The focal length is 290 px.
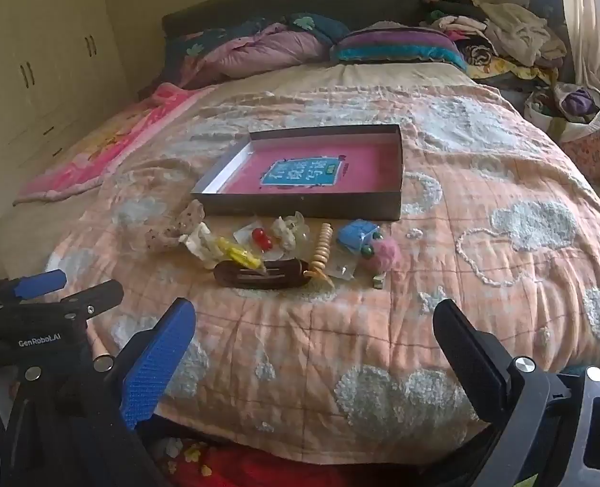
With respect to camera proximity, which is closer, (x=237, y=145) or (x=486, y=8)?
(x=237, y=145)

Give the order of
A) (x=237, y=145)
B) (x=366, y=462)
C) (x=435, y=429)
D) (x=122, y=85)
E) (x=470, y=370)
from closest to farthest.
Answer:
(x=470, y=370)
(x=435, y=429)
(x=366, y=462)
(x=237, y=145)
(x=122, y=85)

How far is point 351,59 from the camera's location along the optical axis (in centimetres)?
112.6

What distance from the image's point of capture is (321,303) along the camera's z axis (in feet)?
0.947

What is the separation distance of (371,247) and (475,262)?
0.395ft

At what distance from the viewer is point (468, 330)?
0.084m

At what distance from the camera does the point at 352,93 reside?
779 millimetres

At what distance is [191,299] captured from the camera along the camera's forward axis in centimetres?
32.4

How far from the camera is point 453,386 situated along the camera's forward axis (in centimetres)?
21.1

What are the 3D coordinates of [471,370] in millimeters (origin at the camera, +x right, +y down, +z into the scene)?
(54, 42, 76)

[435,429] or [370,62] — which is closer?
[435,429]

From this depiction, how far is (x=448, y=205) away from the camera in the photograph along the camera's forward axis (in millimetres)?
346

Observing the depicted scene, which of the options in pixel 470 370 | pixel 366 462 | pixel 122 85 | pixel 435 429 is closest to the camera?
pixel 470 370

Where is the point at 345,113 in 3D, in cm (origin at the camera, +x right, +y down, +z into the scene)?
(10.9, -31.6, 65.7)

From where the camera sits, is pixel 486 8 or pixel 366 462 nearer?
pixel 366 462

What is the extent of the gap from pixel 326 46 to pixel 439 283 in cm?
140.7

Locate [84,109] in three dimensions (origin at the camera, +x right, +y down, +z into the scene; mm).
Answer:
(-1972, -1143, 1900)

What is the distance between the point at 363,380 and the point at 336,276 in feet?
0.380

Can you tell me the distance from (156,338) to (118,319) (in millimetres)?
313

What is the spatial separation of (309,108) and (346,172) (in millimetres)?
368

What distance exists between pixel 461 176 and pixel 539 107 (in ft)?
4.338

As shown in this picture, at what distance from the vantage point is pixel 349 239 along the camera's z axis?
31.0 centimetres

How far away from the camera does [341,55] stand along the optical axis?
44.46 inches
